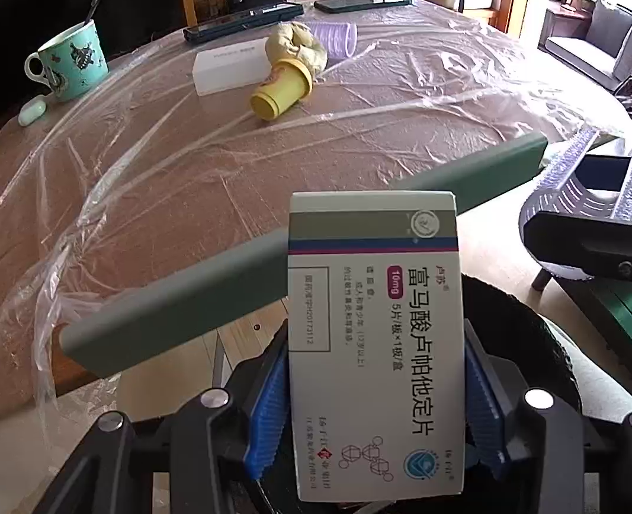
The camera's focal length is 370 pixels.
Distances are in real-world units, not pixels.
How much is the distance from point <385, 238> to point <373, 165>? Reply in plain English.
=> Point <385, 238> and point <373, 165> sit about 12.4 centimeters from each other.
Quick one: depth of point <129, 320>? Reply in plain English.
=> Point <129, 320> is at a depth of 14.4 centimeters.
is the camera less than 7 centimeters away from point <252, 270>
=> No.
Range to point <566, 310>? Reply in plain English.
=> Point <566, 310> appears at a camera distance of 89.8 centimeters.
